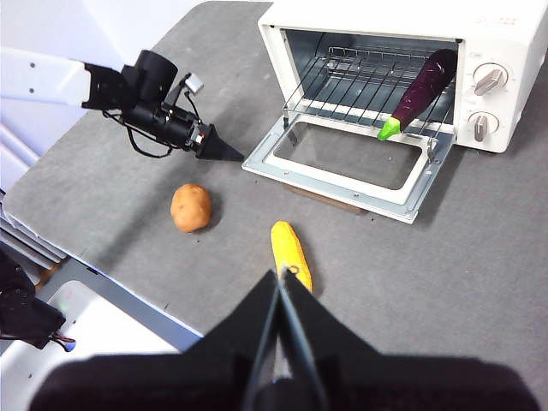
### If you pull the dark purple eggplant toward the centre of the photo, on which side of it are you, right or left?
Left

### Ignoring the half of the frame that the dark purple eggplant is missing from, which half remains to look at, left or right?
Right

